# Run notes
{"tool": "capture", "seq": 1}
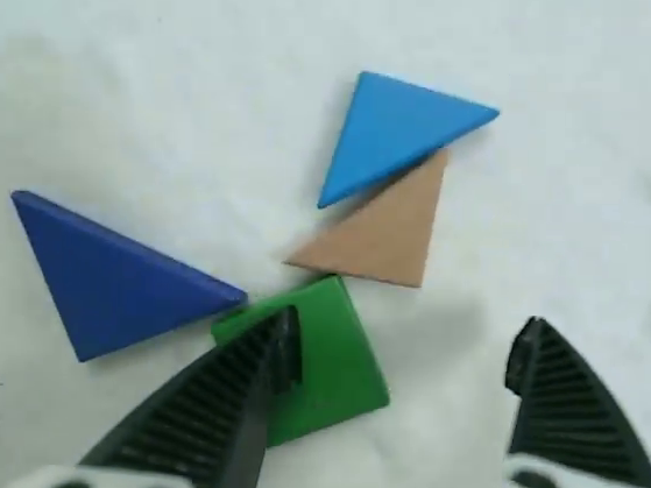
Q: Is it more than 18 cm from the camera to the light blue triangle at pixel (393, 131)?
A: no
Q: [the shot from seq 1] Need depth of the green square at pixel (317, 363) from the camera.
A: 13.0 cm
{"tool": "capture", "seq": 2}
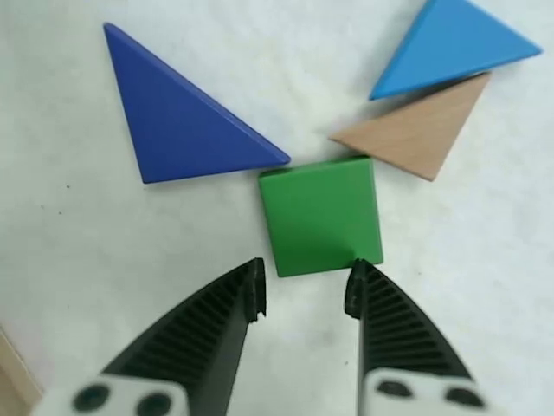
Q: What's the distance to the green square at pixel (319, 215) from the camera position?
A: 12.2 cm
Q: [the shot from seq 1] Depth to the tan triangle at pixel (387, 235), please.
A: 12.5 cm
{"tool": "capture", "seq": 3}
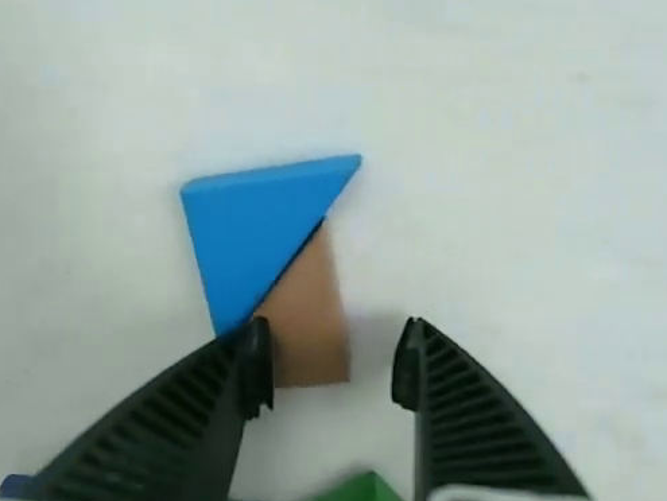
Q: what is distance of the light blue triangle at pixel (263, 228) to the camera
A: 11.5 cm
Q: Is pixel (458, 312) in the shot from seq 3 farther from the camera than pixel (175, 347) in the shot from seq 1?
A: no
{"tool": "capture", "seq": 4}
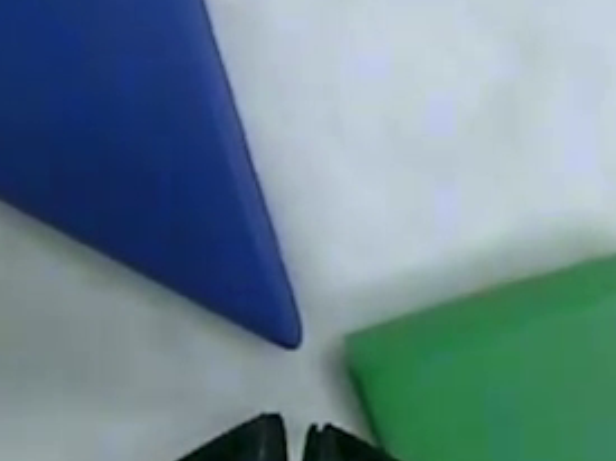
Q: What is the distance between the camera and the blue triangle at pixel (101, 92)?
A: 10.7 cm
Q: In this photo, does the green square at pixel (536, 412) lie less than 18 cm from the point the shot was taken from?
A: yes
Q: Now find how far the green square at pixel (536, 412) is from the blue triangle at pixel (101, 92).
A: 5.9 cm
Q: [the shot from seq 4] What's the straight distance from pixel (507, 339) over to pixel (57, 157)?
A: 5.3 cm
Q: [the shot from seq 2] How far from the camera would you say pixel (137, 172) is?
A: 13.1 cm
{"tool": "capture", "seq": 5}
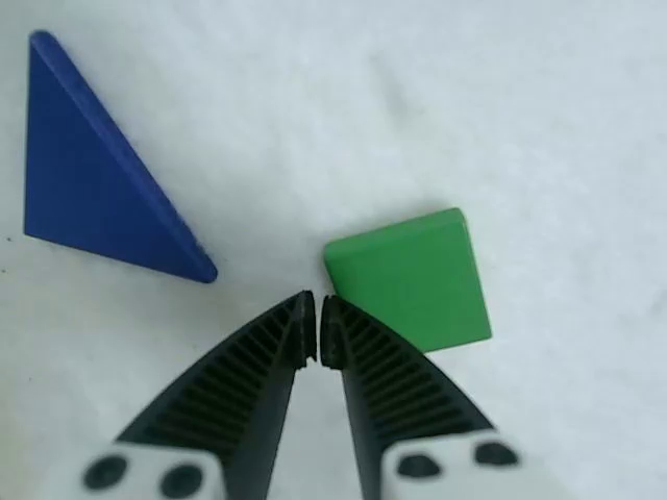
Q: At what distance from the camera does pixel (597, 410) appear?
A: 13.5 cm
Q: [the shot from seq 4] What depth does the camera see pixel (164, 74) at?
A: 10.5 cm
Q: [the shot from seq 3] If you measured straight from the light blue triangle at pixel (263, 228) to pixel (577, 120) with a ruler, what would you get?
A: 6.0 cm
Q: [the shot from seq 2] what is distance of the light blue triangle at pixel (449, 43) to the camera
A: 10.3 cm
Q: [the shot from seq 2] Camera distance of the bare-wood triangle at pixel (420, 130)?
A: 11.2 cm
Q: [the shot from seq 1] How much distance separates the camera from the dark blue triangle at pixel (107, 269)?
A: 13.7 cm
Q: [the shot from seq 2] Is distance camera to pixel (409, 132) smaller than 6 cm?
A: no
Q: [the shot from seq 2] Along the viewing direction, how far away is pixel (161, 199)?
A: 13.4 cm
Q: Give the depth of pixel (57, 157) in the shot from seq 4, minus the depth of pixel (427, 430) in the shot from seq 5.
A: 2.5 cm
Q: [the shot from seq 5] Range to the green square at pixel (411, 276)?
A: 11.7 cm
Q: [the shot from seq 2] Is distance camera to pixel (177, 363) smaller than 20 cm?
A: yes
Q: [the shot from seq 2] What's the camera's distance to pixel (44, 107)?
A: 12.7 cm
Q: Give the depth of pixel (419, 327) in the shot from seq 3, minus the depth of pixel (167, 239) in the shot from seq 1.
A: -2.5 cm
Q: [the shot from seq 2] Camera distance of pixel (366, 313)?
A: 10.2 cm
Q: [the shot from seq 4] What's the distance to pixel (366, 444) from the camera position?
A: 11.7 cm
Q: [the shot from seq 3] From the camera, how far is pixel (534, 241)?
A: 11.8 cm
